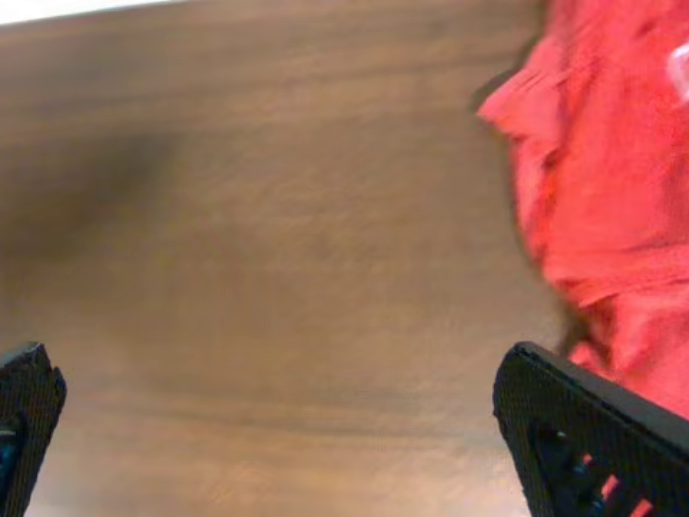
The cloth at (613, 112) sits 14.6in from the gripper's fingertips.
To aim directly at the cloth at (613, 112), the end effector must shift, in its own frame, up.
